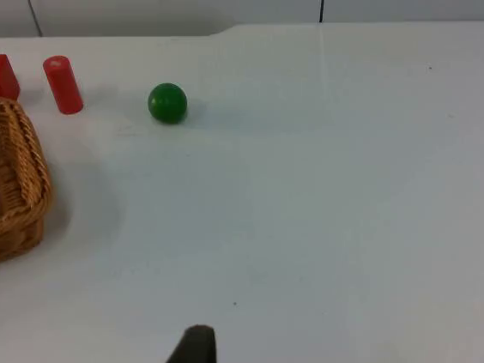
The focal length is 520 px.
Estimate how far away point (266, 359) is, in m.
0.408
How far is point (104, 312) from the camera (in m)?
0.440
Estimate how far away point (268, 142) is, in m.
0.576
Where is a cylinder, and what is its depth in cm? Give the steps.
Position in the image: (63, 84)
Edge pixels: (53, 55), (72, 113)
Span in pixels = √((72 - 53)² + (113 - 55)²) = 61 px
Real span ≈ 6.7 cm
Depth = focal length · real span / span in pixels = 520 · 6.7 / 61 = 57.1 cm
